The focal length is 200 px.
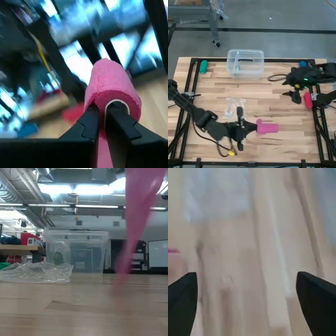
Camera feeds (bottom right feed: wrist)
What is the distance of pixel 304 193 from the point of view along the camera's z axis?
0.485 meters

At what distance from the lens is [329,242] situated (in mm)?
451

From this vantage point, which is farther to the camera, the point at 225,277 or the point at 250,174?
the point at 250,174

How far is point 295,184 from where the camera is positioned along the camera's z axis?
49.1 centimetres

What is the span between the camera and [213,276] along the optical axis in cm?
41.0

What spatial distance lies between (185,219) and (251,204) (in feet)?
0.508

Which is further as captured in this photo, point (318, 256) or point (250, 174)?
point (250, 174)

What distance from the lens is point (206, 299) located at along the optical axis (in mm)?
396

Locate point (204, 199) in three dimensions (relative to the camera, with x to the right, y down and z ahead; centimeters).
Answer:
(-11.2, -12.5, 46.1)

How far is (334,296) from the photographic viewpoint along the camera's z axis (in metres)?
0.079

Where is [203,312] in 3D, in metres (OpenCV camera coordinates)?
(-0.096, 0.120, 0.388)

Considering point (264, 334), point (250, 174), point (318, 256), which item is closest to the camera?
point (264, 334)

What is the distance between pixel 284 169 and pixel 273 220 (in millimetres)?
144

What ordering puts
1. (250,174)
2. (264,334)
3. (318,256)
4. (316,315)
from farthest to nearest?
(250,174), (318,256), (264,334), (316,315)

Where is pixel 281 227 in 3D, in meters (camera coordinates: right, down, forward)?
(0.064, -0.055, 0.454)

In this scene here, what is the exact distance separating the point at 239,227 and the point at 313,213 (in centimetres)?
17.2

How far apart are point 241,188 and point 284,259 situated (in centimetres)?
19.8

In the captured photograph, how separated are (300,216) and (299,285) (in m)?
0.380

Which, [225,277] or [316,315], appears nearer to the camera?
[316,315]

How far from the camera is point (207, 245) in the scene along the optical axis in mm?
429

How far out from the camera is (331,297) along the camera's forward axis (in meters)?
0.079

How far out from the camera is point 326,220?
466mm

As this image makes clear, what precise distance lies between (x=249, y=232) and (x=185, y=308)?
0.373m
